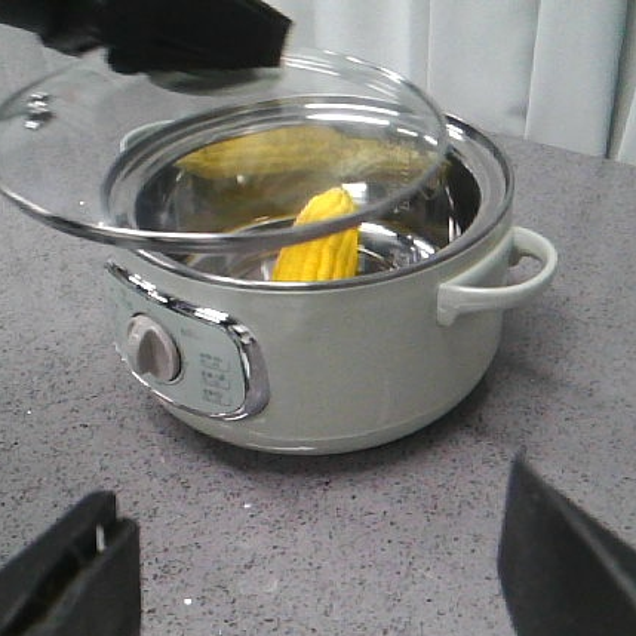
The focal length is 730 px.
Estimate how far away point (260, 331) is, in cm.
35.5
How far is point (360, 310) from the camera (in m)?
0.35
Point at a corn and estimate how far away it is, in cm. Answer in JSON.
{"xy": [326, 258], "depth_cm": 43.4}
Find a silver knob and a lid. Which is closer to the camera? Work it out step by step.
Silver knob: at (151, 352), depth ≈ 38.3 cm
Lid: at (162, 156), depth ≈ 46.5 cm
Compare the depths: 38.3 < 46.5
Closer to the camera: silver knob
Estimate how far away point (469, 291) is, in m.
0.35
